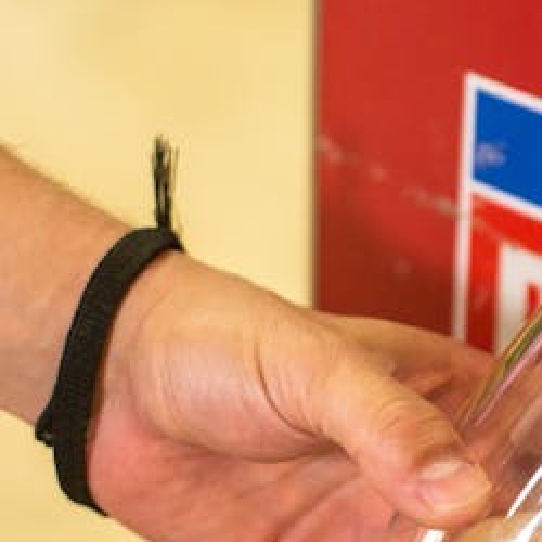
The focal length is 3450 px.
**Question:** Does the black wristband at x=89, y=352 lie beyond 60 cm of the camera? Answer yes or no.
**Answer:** yes

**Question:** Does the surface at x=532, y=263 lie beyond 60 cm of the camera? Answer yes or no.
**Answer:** yes

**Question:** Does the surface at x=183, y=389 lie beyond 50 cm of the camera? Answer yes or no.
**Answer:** yes

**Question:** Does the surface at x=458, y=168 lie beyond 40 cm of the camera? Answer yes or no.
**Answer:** yes

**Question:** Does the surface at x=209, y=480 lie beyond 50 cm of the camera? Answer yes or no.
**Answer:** yes

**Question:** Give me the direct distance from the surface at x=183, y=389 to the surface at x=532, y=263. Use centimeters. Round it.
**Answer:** 9 cm

